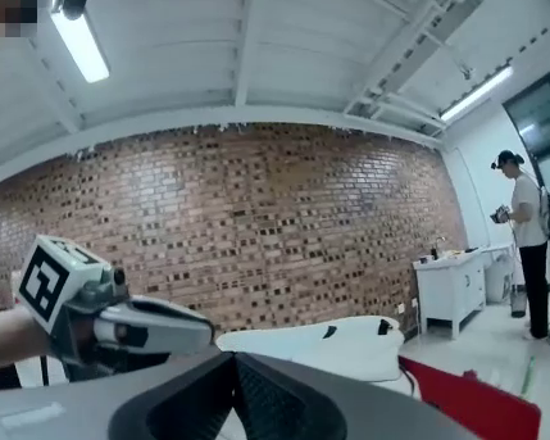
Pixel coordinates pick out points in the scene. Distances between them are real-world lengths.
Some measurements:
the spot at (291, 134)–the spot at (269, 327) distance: 1.78 m
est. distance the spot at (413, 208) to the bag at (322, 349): 2.44 m
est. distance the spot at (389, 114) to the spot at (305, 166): 1.89 m
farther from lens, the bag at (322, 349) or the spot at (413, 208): the spot at (413, 208)
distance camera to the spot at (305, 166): 1.86 m
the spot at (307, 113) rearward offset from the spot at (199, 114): 0.39 m
